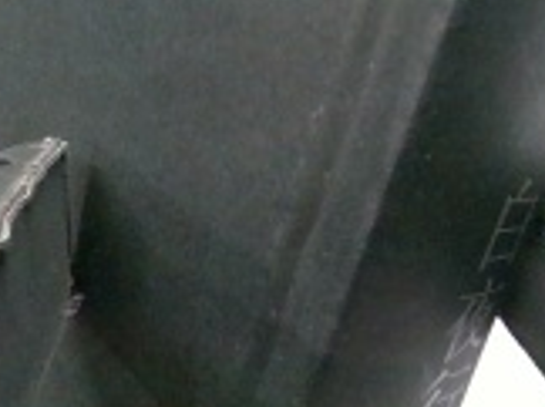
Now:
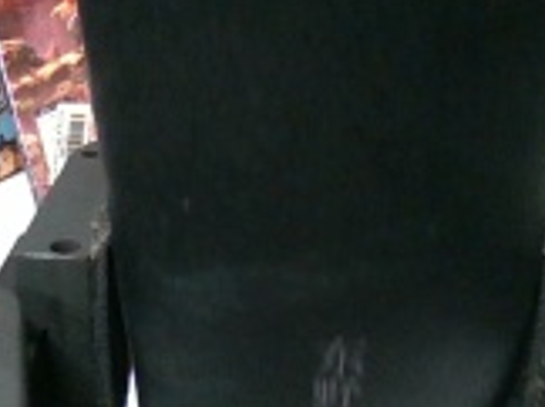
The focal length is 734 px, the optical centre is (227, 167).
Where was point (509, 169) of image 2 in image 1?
on the gripper
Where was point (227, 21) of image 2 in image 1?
moved
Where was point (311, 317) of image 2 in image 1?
moved
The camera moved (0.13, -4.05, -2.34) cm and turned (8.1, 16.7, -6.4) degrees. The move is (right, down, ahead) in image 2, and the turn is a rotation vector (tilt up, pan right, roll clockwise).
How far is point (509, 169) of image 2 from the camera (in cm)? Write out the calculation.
Match in image 1: it moves with the camera, so can't triangulate
Depth by eye ~ 6.2 cm
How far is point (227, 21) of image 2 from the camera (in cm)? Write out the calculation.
Match in image 1: it moved, so can't triangulate
Depth by eye ~ 5.4 cm
